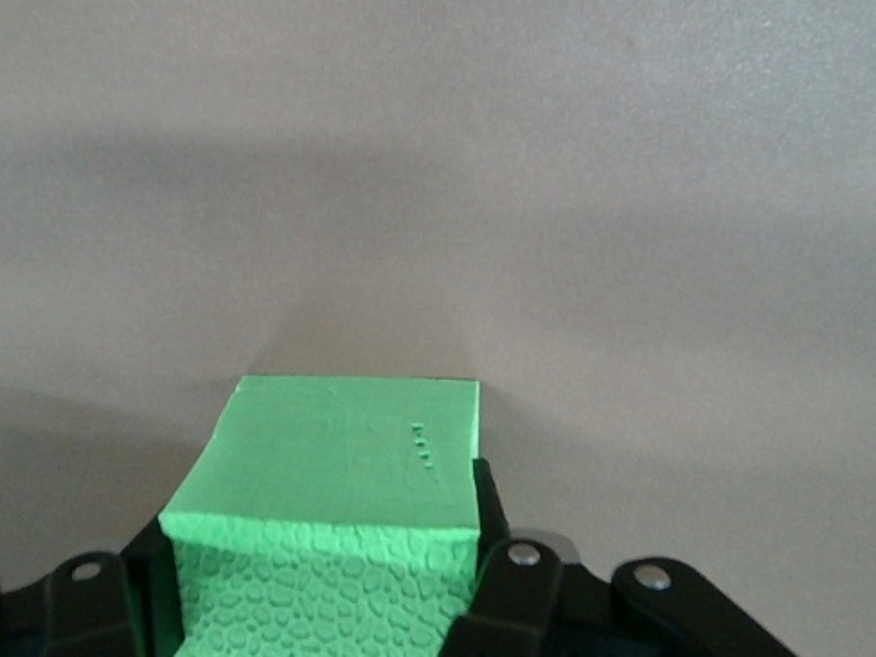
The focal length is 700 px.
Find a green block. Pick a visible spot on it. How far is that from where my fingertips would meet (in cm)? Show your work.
Where the fingertips would meet: pixel (340, 492), depth: about 16.4 cm
Green block: pixel (322, 528), depth: about 12.4 cm
Forward = object depth - fingertip depth = 12.4 - 16.4 = -4.0 cm
Right of the fingertips: about 0.0 cm
Down from the fingertips: about -0.8 cm
Straight-line distance = sqrt(forward^2 + right^2 + down^2) = sqrt((-4.0)^2 + 0.0^2 + (-0.8)^2) = 4.1 cm
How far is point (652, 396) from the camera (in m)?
0.171
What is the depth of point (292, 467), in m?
0.142
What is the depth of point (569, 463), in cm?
17.6
